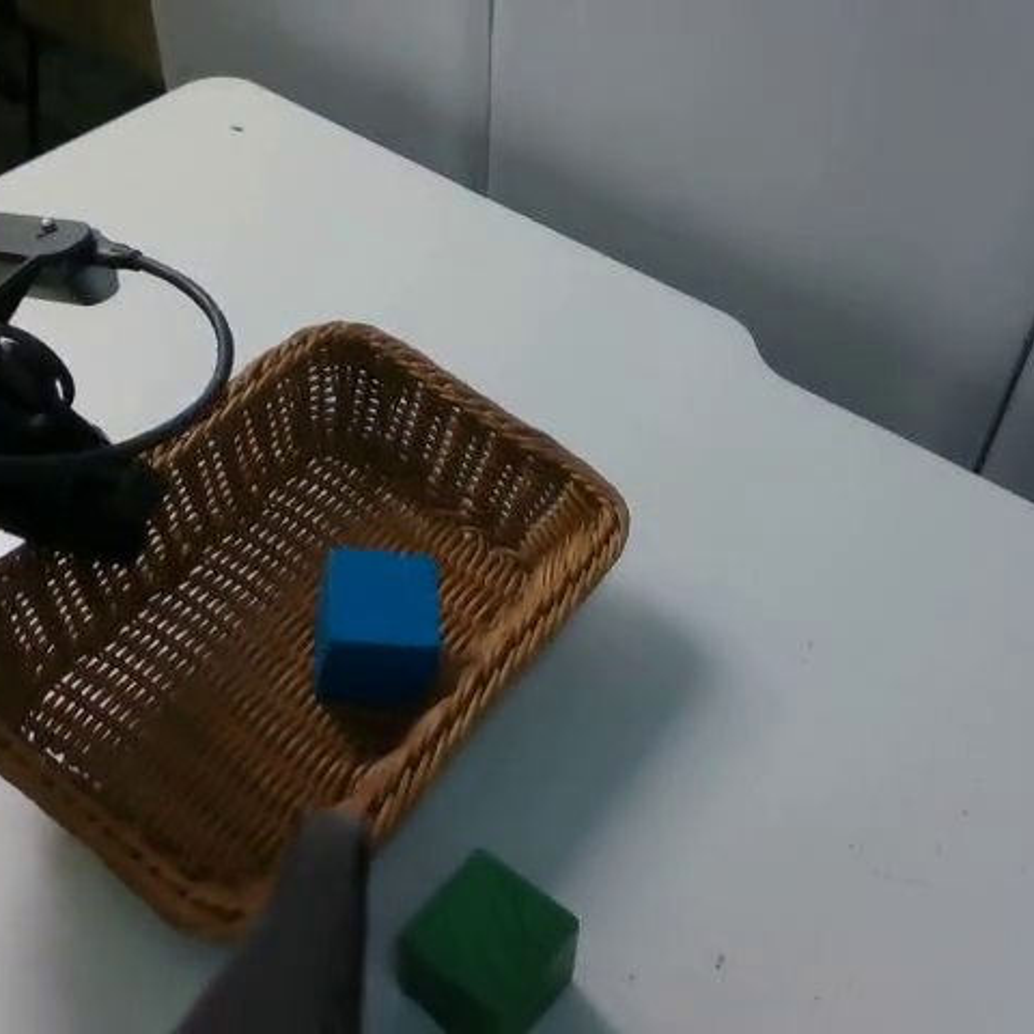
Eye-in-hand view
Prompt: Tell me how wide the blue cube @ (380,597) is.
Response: 57 millimeters

